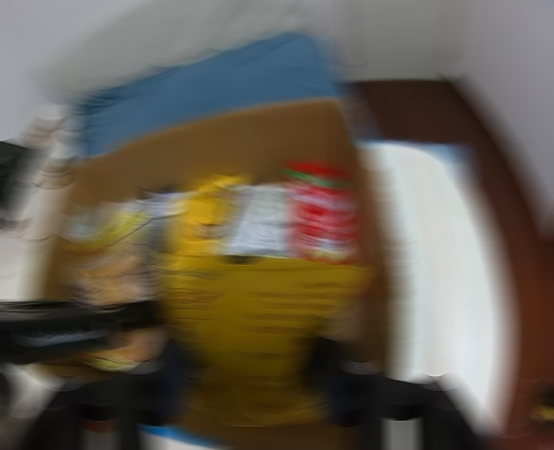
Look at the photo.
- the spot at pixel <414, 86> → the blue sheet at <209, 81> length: 47.4 inches
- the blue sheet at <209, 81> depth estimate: 38.7 inches
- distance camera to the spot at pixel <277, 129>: 9.1 inches
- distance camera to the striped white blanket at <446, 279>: 7.9 inches
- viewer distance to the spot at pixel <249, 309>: 3.4 inches
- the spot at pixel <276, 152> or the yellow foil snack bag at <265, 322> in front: the yellow foil snack bag at <265, 322>
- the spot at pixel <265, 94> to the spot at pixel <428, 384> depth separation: 32.6 inches
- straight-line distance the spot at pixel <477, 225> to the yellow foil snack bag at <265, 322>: 9.9 inches
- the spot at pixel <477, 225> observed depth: 8.6 inches
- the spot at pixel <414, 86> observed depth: 52.1 inches
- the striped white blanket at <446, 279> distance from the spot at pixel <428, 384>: 6.7 inches
